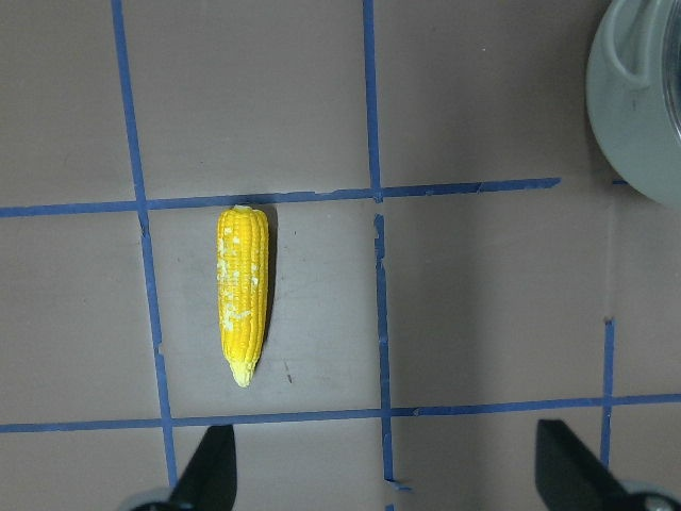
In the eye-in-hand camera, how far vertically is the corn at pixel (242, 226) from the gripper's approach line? Move 5.2 centimeters up.
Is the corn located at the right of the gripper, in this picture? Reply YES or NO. NO.
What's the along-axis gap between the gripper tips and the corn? 30.4 centimeters.
